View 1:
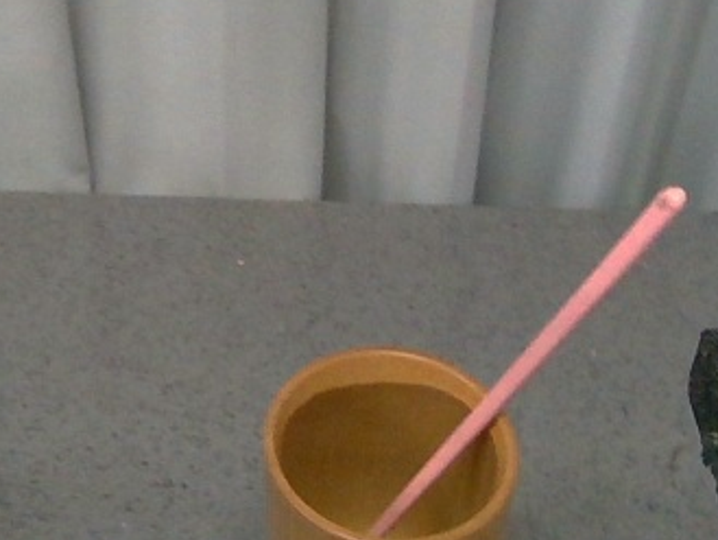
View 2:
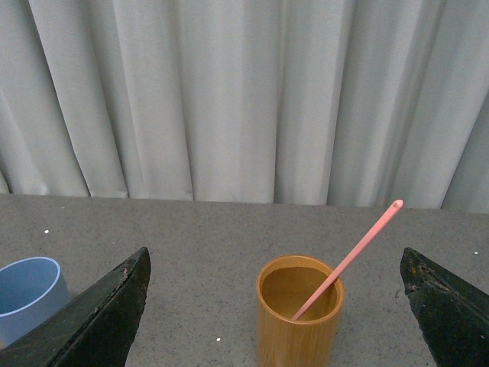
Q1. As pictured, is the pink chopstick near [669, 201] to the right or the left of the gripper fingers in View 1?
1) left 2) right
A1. 2

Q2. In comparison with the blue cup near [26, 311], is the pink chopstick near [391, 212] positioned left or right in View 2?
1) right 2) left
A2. 1

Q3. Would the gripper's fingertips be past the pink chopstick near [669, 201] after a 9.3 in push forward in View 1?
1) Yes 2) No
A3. 1

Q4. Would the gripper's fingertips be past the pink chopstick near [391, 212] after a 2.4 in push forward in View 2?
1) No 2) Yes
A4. 1

